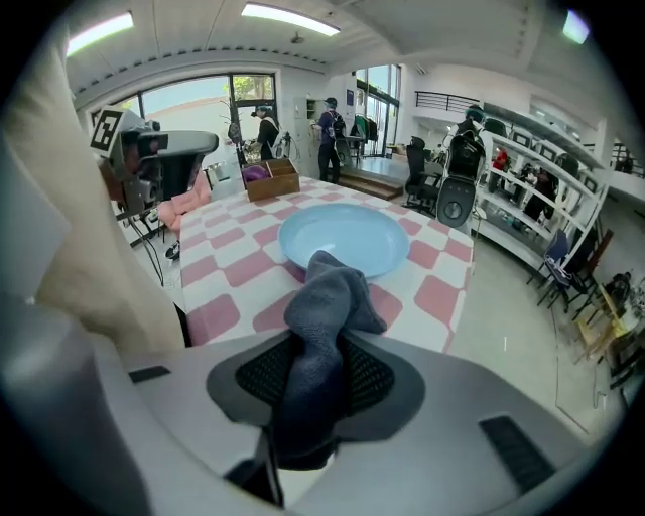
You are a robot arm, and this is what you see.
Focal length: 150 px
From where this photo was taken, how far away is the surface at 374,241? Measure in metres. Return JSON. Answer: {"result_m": 0.301}
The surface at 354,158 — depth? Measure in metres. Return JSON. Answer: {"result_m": 4.071}
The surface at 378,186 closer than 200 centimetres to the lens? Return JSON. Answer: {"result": false}
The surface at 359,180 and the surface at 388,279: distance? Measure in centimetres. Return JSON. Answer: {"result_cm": 329.7}
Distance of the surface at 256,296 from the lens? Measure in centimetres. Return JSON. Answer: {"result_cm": 21.5}
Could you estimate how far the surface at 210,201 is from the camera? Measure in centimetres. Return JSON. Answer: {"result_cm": 142.5}
